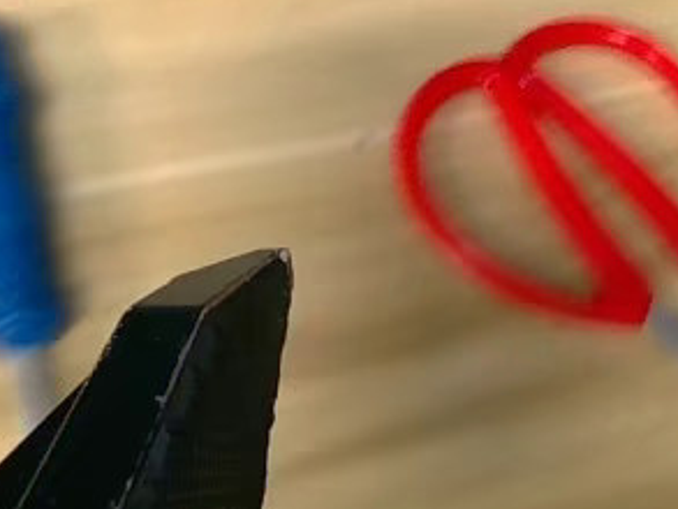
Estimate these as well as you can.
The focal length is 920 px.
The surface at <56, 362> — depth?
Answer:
around 8.2 in
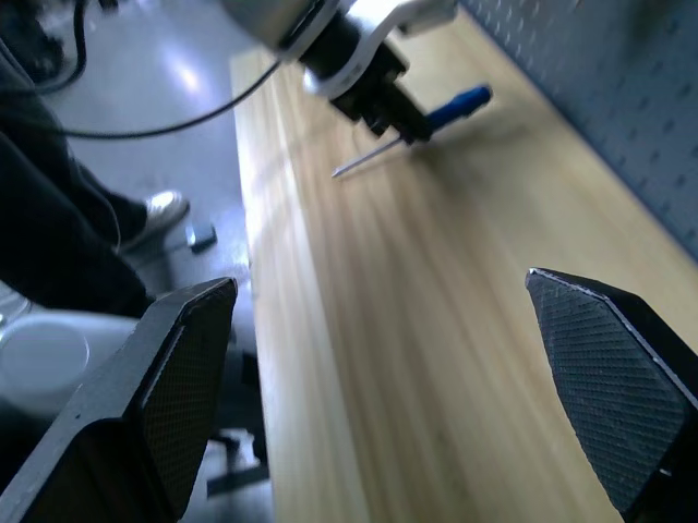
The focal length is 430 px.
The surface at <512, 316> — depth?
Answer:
around 10.9 in
